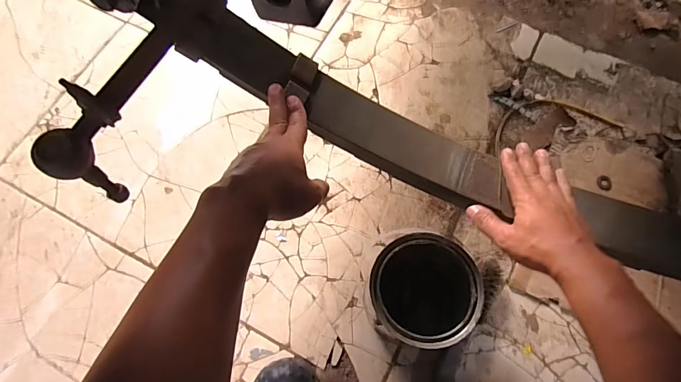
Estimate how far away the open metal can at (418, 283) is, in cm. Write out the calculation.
Opposite edges: (426, 231), (426, 350)
Physical size ≈ 18.3 cm
Apparent size = 350 − 231 = 119 px
Focal length ≈ 390 px
Depth = focal length × physical size / apparent size = 390 × 18.3 / 119 = 60.0 cm
